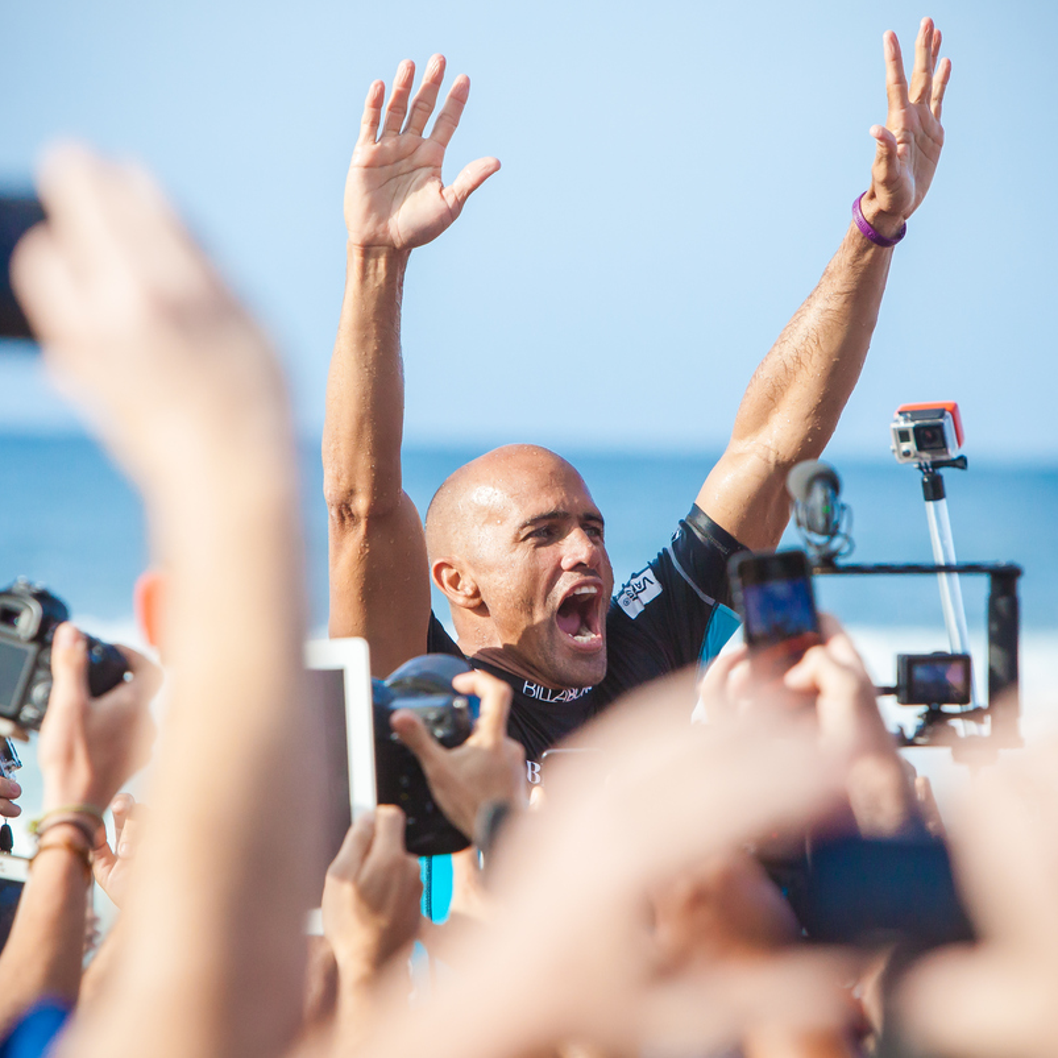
> Guess how far the dslr camera at <7, 660> is from the lens. Give it in meters.
1.09 m.
> Give me the range from the camera to the white tablet. Give it in meters.
1.31 m.
> nearer the camera? the spot at pixel <835, 334> or the selfie stick
The selfie stick.
> the camera and the spot at pixel <283, 575> less than 2 m apart? (Y/N)
Y.
> What's farther from the viewpoint: the spot at pixel <826, 382> or the spot at pixel <231, 424>?
The spot at pixel <826, 382>.
> What's the straight distance from the selfie stick at <944, 556> over to the white tablet at <343, 737>, in meters?
0.84 m.
> Using depth, how far is the spot at pixel <231, 424> from the dslr camera at <7, 660>, in meters?
0.48 m.
